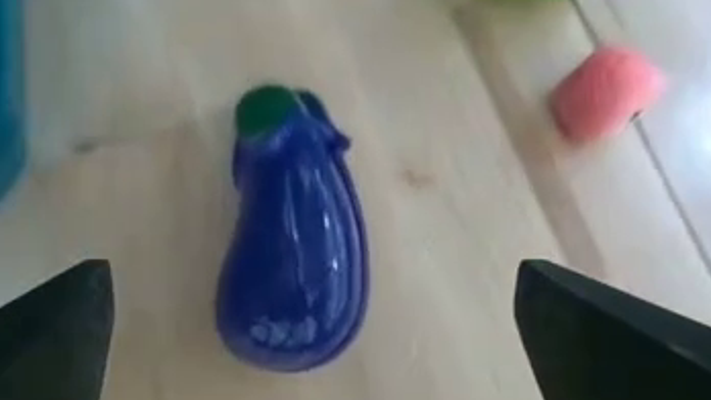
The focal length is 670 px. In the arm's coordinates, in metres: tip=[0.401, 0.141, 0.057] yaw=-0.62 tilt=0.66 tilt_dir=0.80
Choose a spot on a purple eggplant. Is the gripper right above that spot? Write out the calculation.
Purple eggplant: pixel (291, 260)
Spot straight below the gripper: (296, 312)
Gap right in the image ≈ -0.001 m
Gap up in the image ≈ 0.012 m
Image right, in the arm's axes = (cos(yaw), sin(yaw)) = (cos(-0.62), sin(-0.62)) = (0.814, -0.581)
Image up, in the arm's axes = (-sin(yaw), cos(yaw)) = (0.581, 0.814)
Move = gap right × image right + gap up × image up = -0.001 × (0.814, -0.581) + 0.012 × (0.581, 0.814) = (0.006, 0.010) m
New position = tip + move = (0.401, 0.141) + (0.006, 0.010) = (0.407, 0.151) m
Distance to move = √(0.006² + 0.010²) = 0.012 m
Lined up (within 0.02 m)? 0.012 < 0.02, so yes
